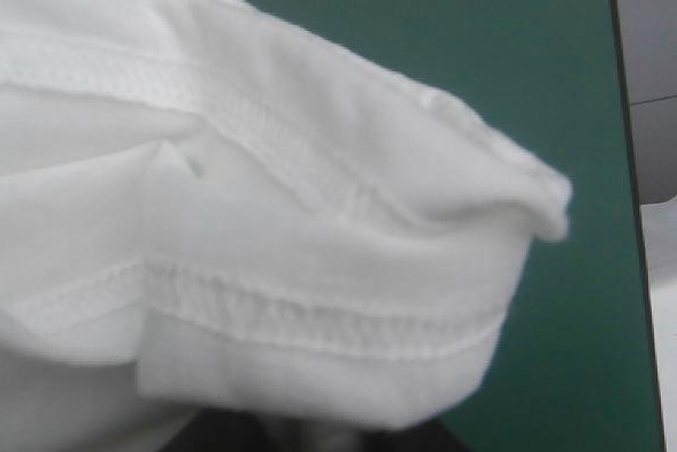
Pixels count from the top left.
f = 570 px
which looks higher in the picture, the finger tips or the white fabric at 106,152 the white fabric at 106,152
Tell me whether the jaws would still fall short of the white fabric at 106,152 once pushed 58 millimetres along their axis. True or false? false
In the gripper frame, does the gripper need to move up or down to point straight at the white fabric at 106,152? up
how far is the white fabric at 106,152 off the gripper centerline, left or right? left by 1.9 inches
